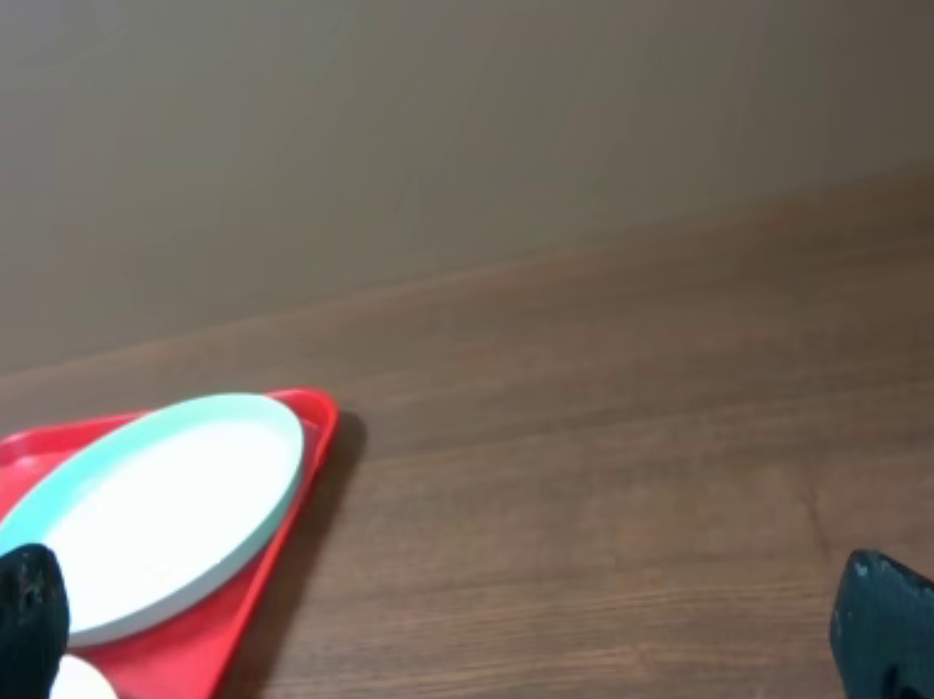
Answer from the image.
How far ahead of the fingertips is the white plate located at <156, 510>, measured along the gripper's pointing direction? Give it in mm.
289 mm in the pointing direction.
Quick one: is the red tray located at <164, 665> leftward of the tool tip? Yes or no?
yes
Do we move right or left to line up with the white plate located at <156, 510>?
Left!
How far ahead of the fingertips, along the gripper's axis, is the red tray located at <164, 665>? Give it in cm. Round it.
18 cm ahead.
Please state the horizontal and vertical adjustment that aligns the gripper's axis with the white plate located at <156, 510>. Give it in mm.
Shift 168 mm to the left and 229 mm down.
